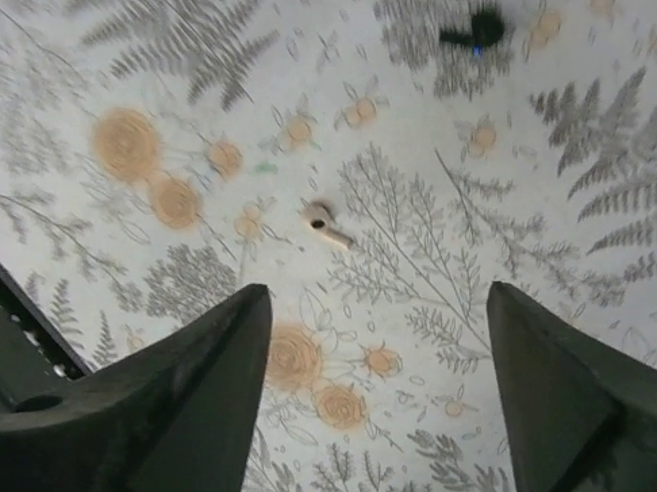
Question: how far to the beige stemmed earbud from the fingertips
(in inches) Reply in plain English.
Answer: Looks like 6.5 in.

